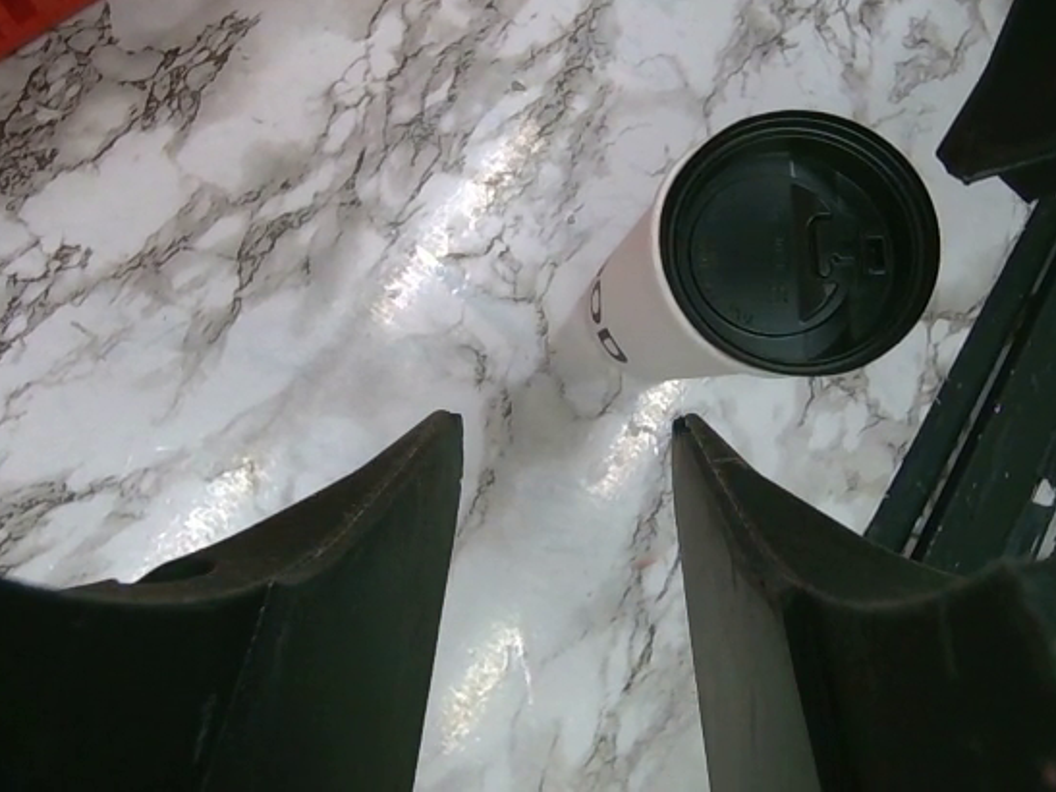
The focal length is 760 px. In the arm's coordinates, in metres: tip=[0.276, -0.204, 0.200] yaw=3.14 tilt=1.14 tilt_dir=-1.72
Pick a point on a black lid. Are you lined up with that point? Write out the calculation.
Black lid: at (800, 232)
Where the gripper would land if lowered vertically: (448, 483)
Error right in the picture ≈ 0.099 m
Error up in the picture ≈ 0.078 m
Picture right, in the arm's axes = (cos(yaw), sin(yaw)) = (cos(3.14), sin(3.14)) = (-1.000, 0.002)
Picture up, in the arm's axes = (-sin(yaw), cos(yaw)) = (-0.002, -1.000)
Move = error right × picture right + error up × picture up = 0.099 × (-1.000, 0.002) + 0.078 × (-0.002, -1.000) = (-0.099, -0.078) m
Target = tip + move = (0.276, -0.204) + (-0.099, -0.078) = (0.177, -0.282) m
Distance to move = √((-0.099)² + (-0.078)²) = 0.126 m
Lined up (within 0.02 m)? 0.126 ≥ 0.02, so no
